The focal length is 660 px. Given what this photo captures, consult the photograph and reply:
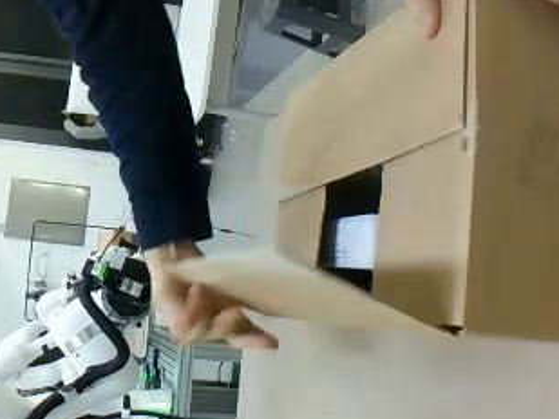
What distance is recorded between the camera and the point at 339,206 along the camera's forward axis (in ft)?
1.993

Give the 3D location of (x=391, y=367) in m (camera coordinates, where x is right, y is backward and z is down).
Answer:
(0.111, -0.626, 0.154)

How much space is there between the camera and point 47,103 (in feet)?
16.137

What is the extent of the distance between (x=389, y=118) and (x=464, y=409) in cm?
24.1

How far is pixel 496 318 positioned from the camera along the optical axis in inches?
14.60

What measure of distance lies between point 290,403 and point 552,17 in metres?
0.619

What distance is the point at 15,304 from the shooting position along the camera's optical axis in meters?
4.612

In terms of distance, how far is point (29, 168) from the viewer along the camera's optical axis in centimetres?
476.7

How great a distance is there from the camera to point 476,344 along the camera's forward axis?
1.654ft

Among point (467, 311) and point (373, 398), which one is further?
point (373, 398)

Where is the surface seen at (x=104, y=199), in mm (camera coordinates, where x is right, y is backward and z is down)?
(-1340, -4917, -92)

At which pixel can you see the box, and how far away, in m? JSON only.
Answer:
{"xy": [514, 165], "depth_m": 0.390}

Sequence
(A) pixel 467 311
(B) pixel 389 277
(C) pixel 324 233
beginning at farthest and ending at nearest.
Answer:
(C) pixel 324 233
(B) pixel 389 277
(A) pixel 467 311

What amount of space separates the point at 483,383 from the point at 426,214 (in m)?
0.168

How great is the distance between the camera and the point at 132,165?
2.125 ft

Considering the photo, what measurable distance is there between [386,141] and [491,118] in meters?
0.098

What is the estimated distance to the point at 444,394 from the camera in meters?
0.536

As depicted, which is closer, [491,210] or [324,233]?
[491,210]
